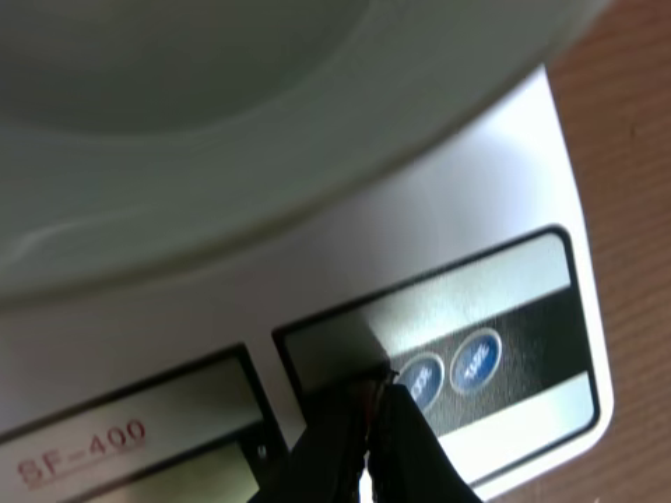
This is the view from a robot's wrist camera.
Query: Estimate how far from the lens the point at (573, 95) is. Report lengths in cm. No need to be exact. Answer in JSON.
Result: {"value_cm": 12}
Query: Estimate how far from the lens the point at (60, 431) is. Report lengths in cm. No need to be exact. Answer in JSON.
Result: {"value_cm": 9}
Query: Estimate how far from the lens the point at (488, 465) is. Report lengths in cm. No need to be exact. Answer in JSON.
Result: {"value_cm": 11}
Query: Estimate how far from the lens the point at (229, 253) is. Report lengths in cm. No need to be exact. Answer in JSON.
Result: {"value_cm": 8}
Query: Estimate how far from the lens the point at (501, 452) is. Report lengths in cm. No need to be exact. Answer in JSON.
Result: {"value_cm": 11}
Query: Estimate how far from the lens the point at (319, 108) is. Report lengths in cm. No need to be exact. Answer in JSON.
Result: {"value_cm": 9}
